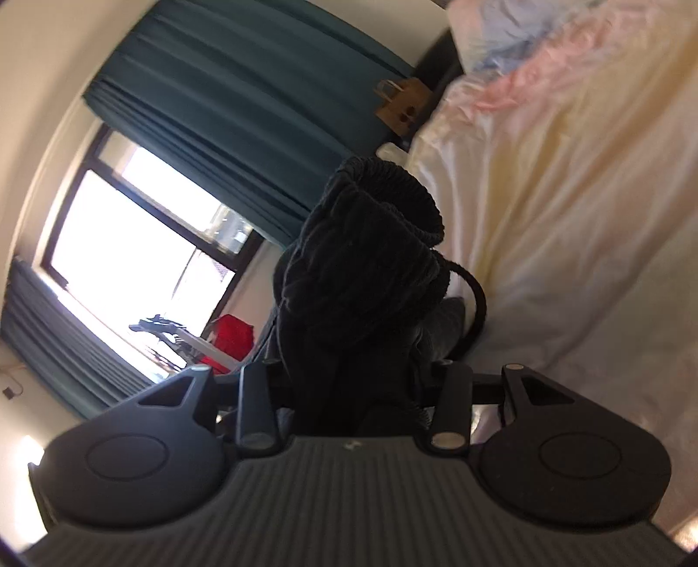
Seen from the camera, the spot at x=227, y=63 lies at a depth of 147.3 centimeters.
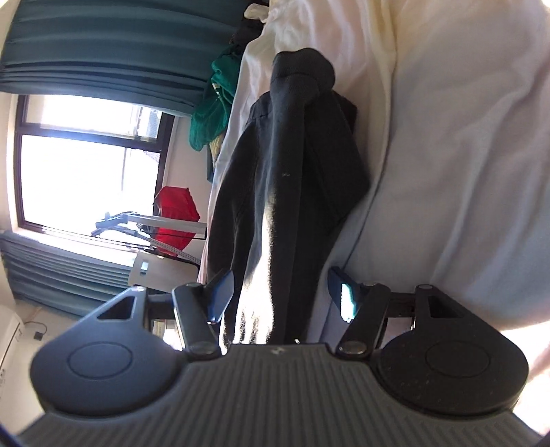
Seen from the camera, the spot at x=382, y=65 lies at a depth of 15.0 centimeters.
